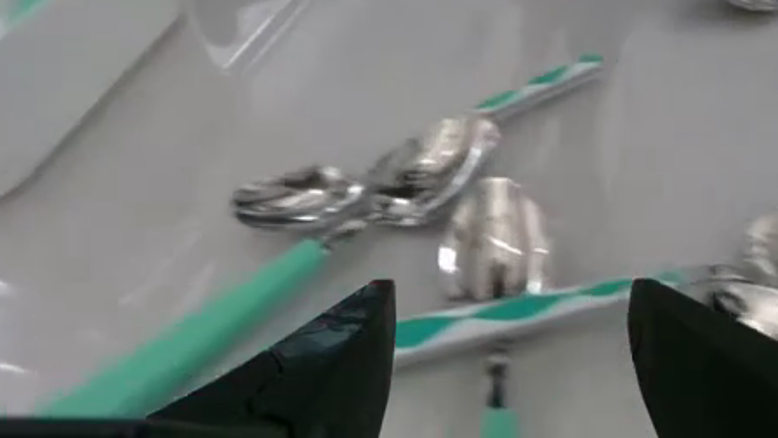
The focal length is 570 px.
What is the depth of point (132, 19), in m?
0.317
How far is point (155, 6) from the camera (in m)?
0.330
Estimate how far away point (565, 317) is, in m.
0.179
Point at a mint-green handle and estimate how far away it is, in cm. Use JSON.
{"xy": [132, 384], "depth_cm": 17.9}
